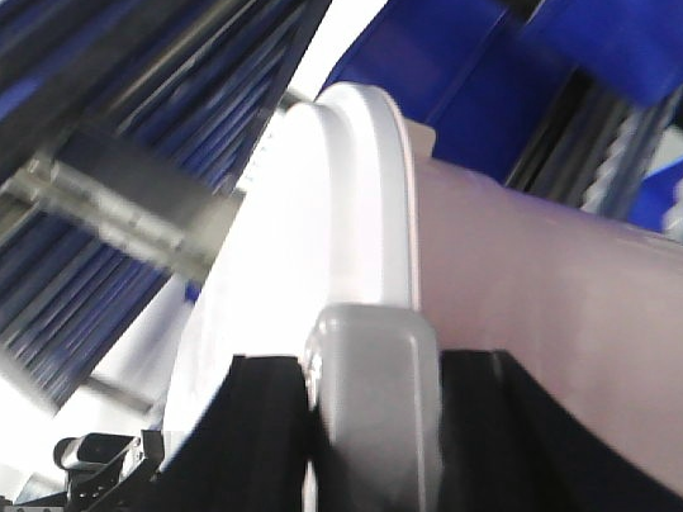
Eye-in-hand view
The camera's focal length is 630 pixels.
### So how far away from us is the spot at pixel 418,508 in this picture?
9.3 centimeters.

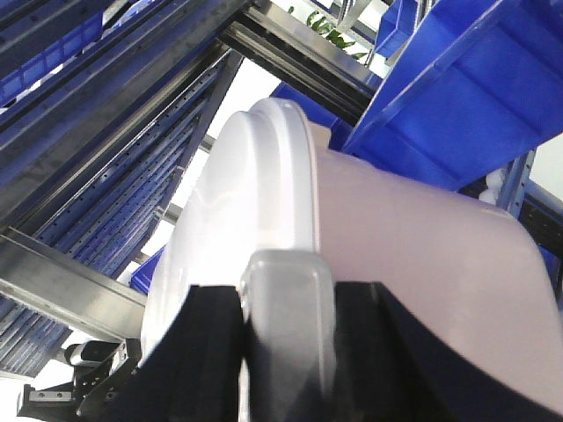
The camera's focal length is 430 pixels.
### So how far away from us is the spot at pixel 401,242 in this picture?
16.7 centimeters.

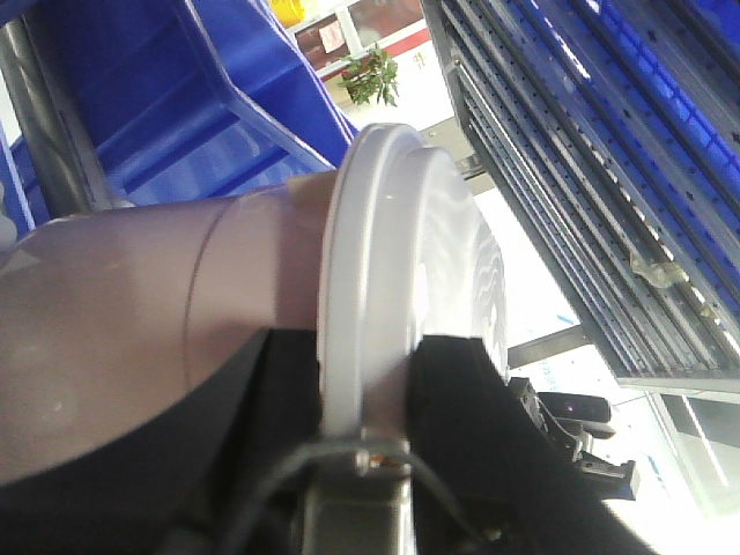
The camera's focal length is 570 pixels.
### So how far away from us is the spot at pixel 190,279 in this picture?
13.6 centimeters.

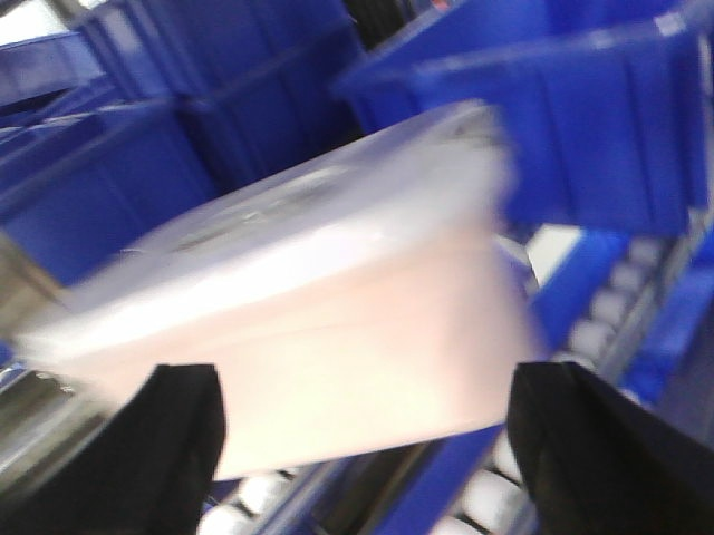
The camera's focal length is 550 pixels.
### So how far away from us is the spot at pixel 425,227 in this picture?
23.0 centimeters.

